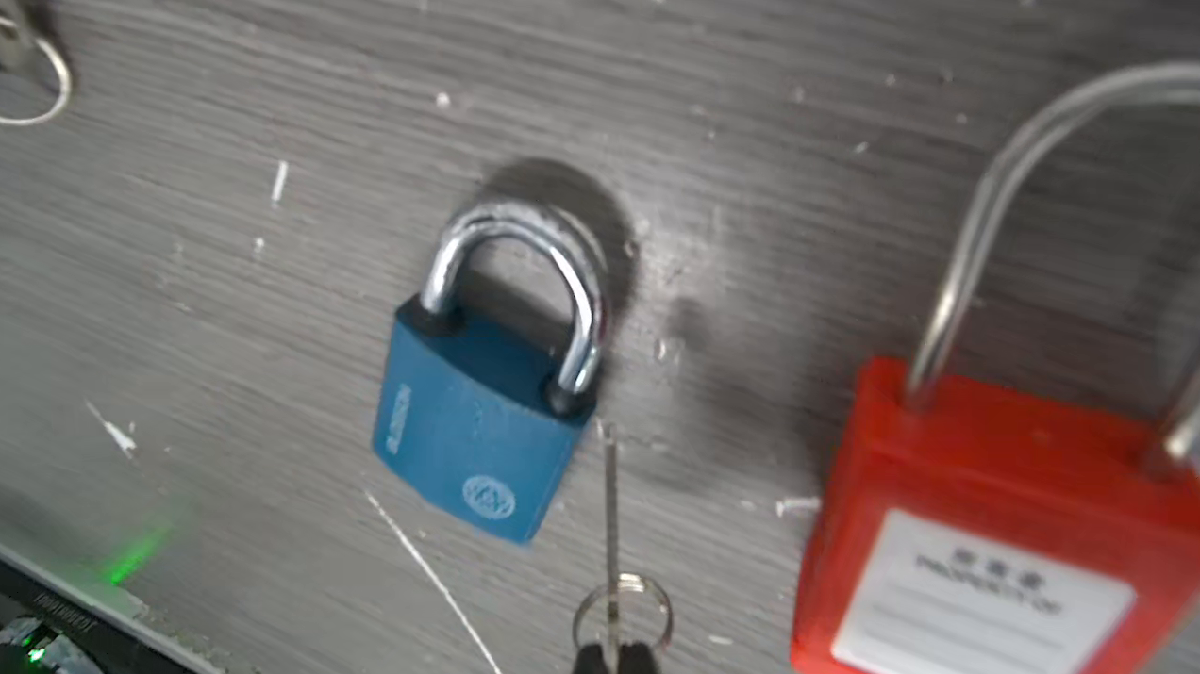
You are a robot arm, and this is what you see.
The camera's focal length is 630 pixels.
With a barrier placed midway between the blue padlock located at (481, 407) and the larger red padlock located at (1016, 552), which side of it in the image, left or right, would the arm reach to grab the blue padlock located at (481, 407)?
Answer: Left
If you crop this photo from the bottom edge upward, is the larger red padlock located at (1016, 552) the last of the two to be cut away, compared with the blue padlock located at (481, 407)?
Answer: No
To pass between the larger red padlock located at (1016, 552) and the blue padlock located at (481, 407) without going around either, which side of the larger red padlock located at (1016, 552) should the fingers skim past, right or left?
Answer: Left
